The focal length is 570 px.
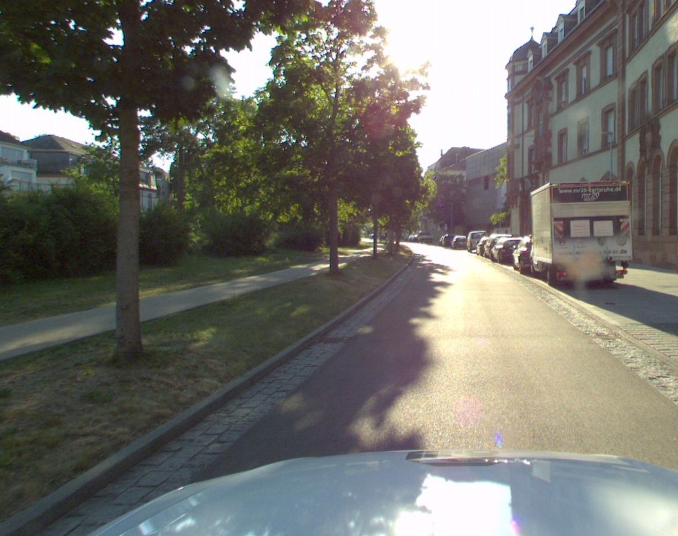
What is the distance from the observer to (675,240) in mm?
20850

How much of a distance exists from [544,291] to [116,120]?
1230cm

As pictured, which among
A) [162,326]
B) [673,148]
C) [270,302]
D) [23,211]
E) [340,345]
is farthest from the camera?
[673,148]

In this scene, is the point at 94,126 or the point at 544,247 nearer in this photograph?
the point at 94,126

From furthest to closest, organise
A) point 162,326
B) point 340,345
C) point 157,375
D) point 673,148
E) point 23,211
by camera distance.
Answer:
point 673,148 > point 23,211 > point 162,326 > point 340,345 > point 157,375

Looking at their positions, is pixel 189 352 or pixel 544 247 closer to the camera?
pixel 189 352

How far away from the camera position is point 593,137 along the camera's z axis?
33.8 meters

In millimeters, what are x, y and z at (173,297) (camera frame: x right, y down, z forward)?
(-3513, 621, 13588)

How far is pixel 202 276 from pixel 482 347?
12909 mm

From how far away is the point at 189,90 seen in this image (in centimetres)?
574

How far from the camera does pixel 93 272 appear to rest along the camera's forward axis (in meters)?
17.5

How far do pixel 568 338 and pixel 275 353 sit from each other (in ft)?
14.0

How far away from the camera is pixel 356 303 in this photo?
1309 centimetres

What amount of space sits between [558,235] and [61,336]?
12.2m

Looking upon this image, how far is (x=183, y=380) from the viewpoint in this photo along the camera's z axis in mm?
6291

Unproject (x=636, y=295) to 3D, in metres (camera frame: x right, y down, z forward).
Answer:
(7.38, 0.71, 13.01)

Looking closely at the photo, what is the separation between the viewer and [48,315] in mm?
11207

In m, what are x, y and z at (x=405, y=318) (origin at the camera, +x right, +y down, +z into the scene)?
(1.37, 0.97, 11.20)

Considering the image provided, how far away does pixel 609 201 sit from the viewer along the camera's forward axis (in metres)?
15.1

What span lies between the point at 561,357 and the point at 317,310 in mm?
5672

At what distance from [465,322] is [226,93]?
19.2ft

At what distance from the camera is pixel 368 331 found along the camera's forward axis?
975cm

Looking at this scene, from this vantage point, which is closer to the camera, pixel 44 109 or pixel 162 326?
pixel 44 109
